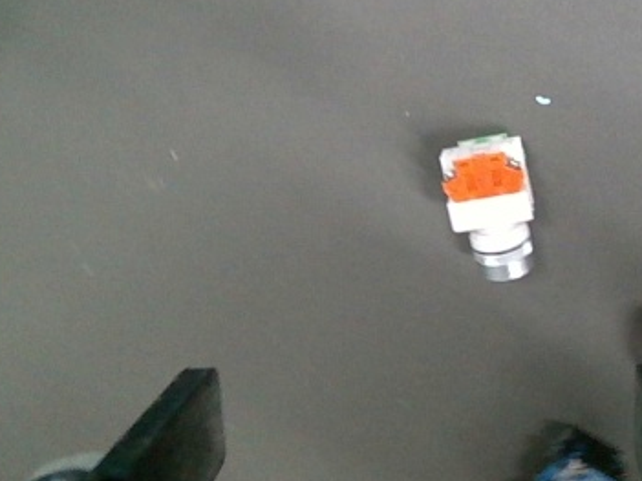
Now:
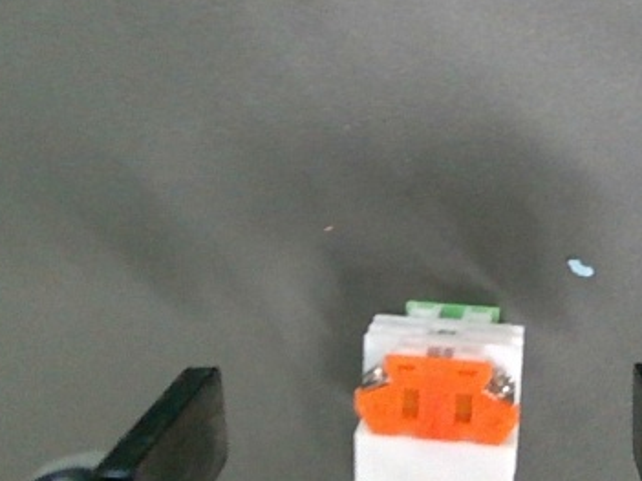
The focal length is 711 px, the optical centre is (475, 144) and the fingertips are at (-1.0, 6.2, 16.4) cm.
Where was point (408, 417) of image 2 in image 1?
[471, 189]
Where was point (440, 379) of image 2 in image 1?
[482, 166]
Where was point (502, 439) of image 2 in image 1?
[520, 188]
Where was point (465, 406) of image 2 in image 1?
[497, 176]
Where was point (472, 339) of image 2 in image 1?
[493, 146]
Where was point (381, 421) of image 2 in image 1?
[458, 195]
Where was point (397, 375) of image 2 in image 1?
[460, 170]
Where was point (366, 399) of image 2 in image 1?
[448, 186]
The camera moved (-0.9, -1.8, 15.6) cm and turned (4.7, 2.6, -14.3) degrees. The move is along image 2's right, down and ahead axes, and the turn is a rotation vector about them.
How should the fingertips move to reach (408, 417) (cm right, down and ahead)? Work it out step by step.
Same point in image 1: (471, 189)
Lens distortion: small
Corrected for the turn = (471, 189) rotated by (-4.7, -2.6, 14.3) degrees = (420, 241)
Disparity in y = 241 − 417 = -176 px
Pixels from centre = 241 − 144 = 97 px
Depth = (focal length × move down − pixels from centre × move ahead) / disparity = (711 × (-1.8) − 97 × 15.6) / (-176) = (-1279.8 − 1513.2) / (-176) = -2793 / (-176) = 15.9 cm
Right of the camera = (x − centre x) × depth / focal length = (408 − 475) × 15.9 / 711 = -1.5 cm
Down from the camera = (y − centre y) × depth / focal length = (417 − 144) × 15.9 / 711 = 6.1 cm
From the fingertips = (right, down, depth) − fingertips = (-1.5, 6.1, 15.9) − (-1.0, 6.2, 16.4) = (-0.5, -0.1, -0.5) cm
Between the fingers? yes
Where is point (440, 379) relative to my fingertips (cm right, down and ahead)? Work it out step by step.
Same point in image 1: (482, 166)
Lens distortion: small
Corrected for the turn = (482, 166) rotated by (-4.7, -2.6, 14.3) degrees = (437, 221)
Disparity in y = 221 − 379 = -158 px
Pixels from centre = 221 − 144 = 77 px
Depth = (focal length × move down − pixels from centre × move ahead) / disparity = (711 × (-1.8) − 77 × 15.6) / (-158) = (-1279.8 − 1201.2) / (-158) = -2481 / (-158) = 15.7 cm
Right of the camera = (x − centre x) × depth / focal length = (440 − 475) × 15.7 / 711 = -0.8 cm
Down from the camera = (y − centre y) × depth / focal length = (379 − 144) × 15.7 / 711 = 5.2 cm
From the fingertips = (right, down, depth) − fingertips = (-0.8, 5.2, 15.7) − (-1.0, 6.2, 16.4) = (0.2, -1.0, -0.7) cm
Between the fingers? maybe
